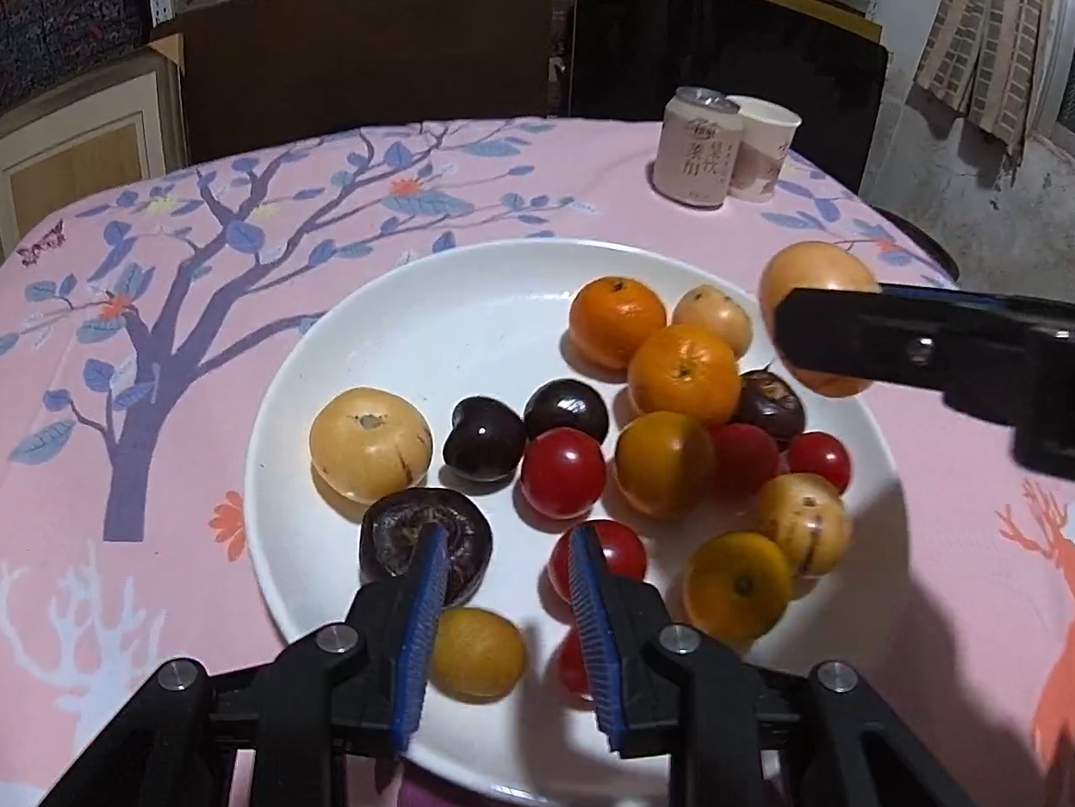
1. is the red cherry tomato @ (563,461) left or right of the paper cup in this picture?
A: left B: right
A: left
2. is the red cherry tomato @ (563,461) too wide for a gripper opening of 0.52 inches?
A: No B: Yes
B: Yes
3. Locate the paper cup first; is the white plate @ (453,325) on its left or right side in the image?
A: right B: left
B: left
